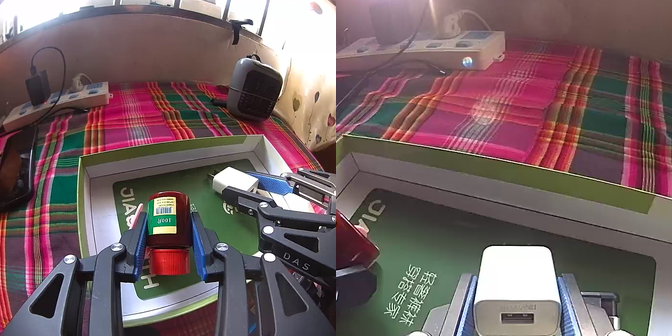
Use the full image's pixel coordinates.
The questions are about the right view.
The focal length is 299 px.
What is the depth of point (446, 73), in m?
0.307
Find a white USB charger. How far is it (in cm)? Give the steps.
Position in the image: (516, 289)
Edge pixels: (476, 292), (559, 292)
Span in the image = 559 - 476 = 83 px
Real span ≈ 3.1 cm
Depth = focal length * real span / span in the image = 299 * 3.1 / 83 = 11.2 cm
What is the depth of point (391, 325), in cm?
13.3
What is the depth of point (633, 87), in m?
0.282
